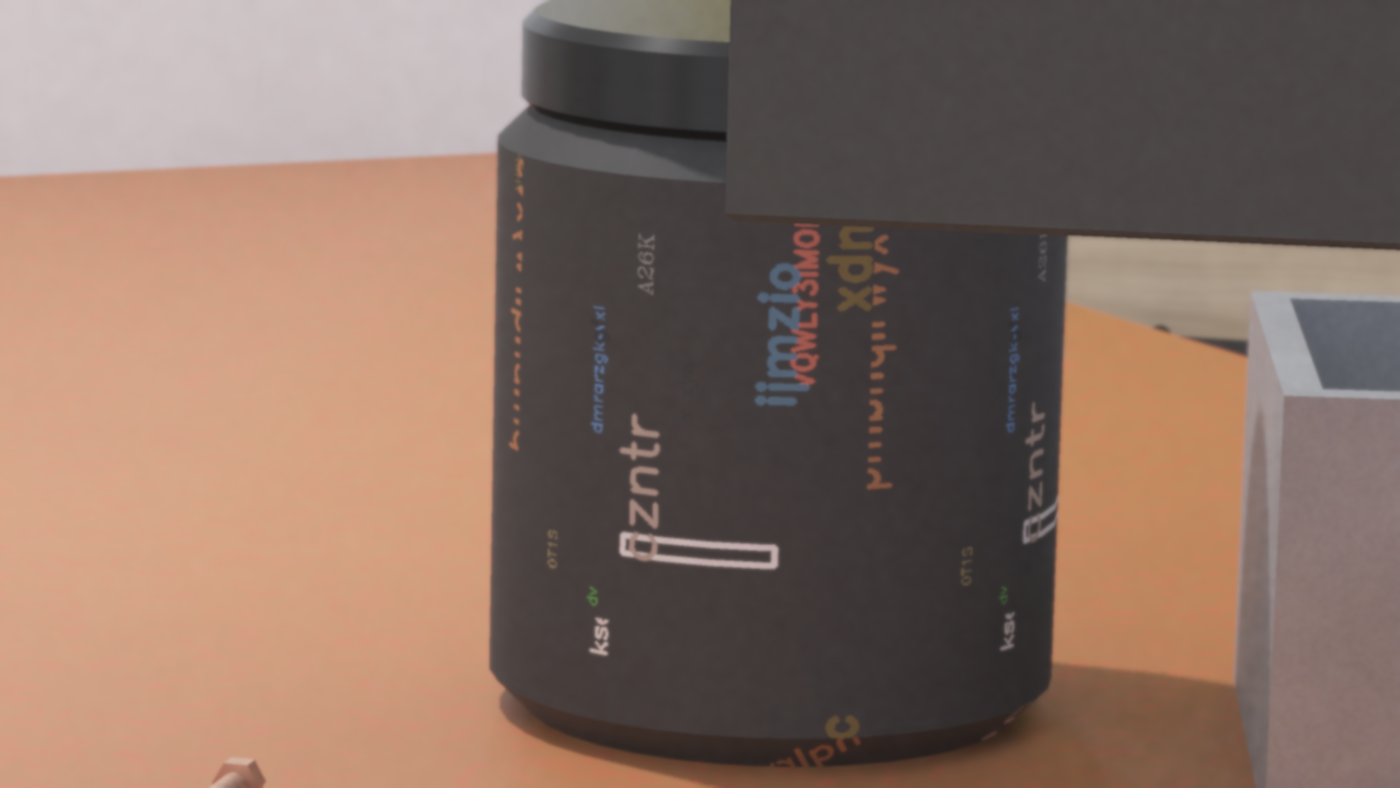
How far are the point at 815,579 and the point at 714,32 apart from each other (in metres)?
0.083

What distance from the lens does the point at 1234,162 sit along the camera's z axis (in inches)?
21.74

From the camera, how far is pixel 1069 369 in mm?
1089

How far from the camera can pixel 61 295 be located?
115.2 centimetres

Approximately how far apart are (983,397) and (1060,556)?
0.157m

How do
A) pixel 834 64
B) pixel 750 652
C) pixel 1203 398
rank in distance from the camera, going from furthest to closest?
1. pixel 1203 398
2. pixel 750 652
3. pixel 834 64

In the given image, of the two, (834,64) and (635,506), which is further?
(635,506)

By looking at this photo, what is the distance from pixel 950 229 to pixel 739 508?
0.190m

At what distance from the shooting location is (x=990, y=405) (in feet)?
2.474

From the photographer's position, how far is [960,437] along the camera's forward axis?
0.751m

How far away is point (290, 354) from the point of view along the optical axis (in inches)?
42.72

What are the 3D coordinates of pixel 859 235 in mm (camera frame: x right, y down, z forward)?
(23, -23, 737)

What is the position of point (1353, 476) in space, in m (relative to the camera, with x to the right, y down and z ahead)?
(0.094, 0.012, 0.720)

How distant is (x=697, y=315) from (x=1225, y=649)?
0.142 meters

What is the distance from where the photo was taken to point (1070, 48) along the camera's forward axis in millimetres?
552

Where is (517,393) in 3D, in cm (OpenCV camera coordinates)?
(-2.8, 0.0, 76.6)

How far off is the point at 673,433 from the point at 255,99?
2.077ft

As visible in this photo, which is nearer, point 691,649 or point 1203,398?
point 691,649

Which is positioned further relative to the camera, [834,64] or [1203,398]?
[1203,398]

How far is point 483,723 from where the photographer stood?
0.779m

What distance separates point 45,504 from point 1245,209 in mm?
419

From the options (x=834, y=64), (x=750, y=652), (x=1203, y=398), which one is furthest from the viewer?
(x=1203, y=398)

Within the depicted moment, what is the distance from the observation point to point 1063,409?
104.4 cm
